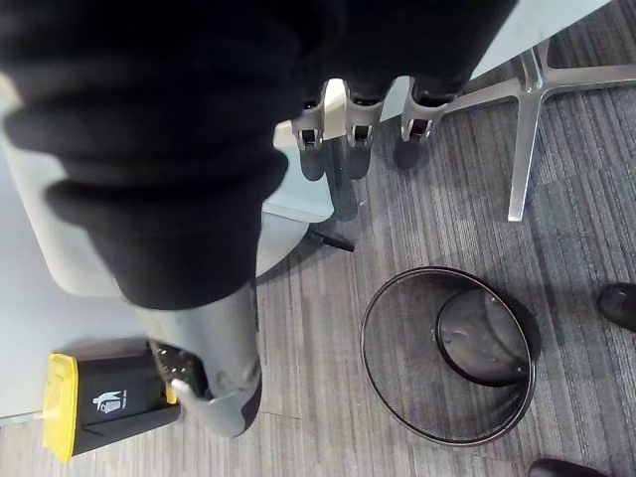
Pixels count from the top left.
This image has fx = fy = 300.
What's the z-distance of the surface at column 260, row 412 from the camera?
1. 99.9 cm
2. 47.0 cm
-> 1
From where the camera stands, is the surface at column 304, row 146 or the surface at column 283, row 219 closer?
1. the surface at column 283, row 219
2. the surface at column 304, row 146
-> 2
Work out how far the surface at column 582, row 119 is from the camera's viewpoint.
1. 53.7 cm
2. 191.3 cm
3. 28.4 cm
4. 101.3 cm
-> 1
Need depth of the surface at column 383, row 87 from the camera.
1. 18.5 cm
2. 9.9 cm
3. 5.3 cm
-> 2
